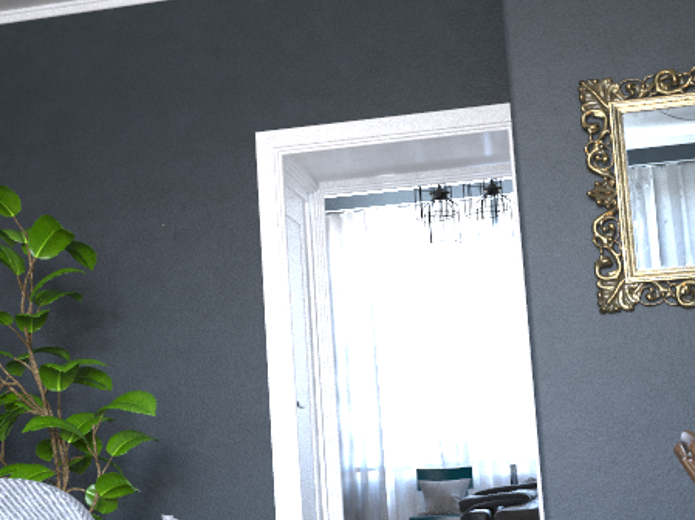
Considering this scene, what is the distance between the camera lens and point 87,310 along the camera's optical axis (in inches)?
238

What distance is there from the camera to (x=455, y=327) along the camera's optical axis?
33.7 feet

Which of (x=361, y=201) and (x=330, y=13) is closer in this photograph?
(x=330, y=13)

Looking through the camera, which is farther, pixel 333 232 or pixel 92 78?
pixel 333 232

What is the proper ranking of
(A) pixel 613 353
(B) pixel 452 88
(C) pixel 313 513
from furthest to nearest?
(C) pixel 313 513
(B) pixel 452 88
(A) pixel 613 353

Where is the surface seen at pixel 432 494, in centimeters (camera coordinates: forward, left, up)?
(987, -60, -167)

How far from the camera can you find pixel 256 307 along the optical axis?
5909mm

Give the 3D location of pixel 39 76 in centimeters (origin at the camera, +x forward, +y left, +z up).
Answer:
(625, 142, 85)

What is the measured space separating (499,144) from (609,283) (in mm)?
1922

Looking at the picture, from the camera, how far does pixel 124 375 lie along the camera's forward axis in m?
5.97

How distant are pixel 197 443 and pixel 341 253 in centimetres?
481

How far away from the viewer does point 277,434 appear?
577 centimetres

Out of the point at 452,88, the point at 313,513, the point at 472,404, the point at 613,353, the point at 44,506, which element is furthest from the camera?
the point at 472,404

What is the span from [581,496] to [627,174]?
1045mm

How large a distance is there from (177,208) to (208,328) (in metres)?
0.56

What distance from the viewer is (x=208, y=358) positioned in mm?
5915

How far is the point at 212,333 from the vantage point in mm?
5924

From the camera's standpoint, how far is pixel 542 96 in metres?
4.66

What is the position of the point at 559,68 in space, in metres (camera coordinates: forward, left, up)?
(4.66, -0.70, 0.64)

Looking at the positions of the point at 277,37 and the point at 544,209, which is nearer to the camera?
the point at 544,209

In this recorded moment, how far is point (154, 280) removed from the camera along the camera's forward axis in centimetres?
601

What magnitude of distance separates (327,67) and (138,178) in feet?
3.19

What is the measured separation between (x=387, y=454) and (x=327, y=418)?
12.0 ft
